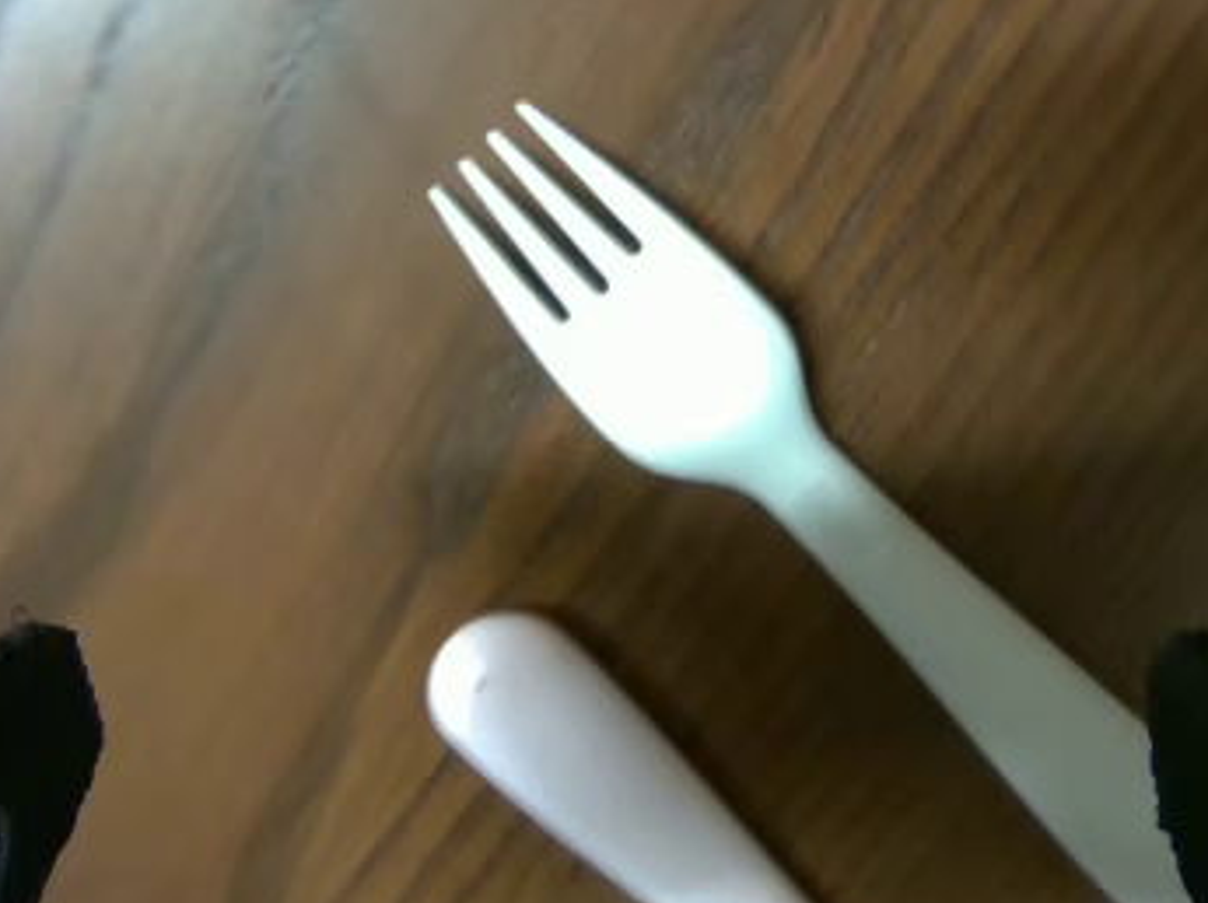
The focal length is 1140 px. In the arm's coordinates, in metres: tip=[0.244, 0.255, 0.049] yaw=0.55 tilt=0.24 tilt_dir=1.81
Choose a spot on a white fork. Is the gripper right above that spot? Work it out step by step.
White fork: pixel (674, 358)
Going straight down, the gripper lands at: (568, 432)
Gap right in the image ≈ 0.013 m
Gap up in the image ≈ 0.013 m
Image right, in the arm's axes = (cos(yaw), sin(yaw)) = (cos(0.55), sin(0.55)) = (0.853, 0.523)
Image up, in the arm's axes = (-sin(yaw), cos(yaw)) = (-0.523, 0.853)
Move = gap right × image right + gap up × image up = 0.013 × (0.853, 0.523) + 0.013 × (-0.523, 0.853) = (0.004, 0.018) m
New position = tip + move = (0.244, 0.255) + (0.004, 0.018) = (0.248, 0.273) m
Length of the move = √(0.004² + 0.018²) = 0.018 m
Lined up (within 0.02 m)? 0.018 < 0.02, so yes
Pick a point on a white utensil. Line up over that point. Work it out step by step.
White utensil: pixel (540, 722)
Going straight down, the gripper lands at: (568, 432)
Gap right in the image ≈ -0.004 m
Gap up in the image ≈ -0.043 m
Image right, in the arm's axes = (cos(yaw), sin(yaw)) = (cos(0.55), sin(0.55)) = (0.853, 0.523)
Image up, in the arm's axes = (-sin(yaw), cos(yaw)) = (-0.523, 0.853)
Move = gap right × image right + gap up × image up = -0.004 × (0.853, 0.523) + (-0.043) × (-0.523, 0.853) = (0.019, -0.039) m
New position = tip + move = (0.244, 0.255) + (0.019, -0.039) = (0.263, 0.216) m
Length of the move = √(0.019² + (-0.039)²) = 0.043 m
Lined up already (within 0.02 m)? 0.043 ≥ 0.02, so no
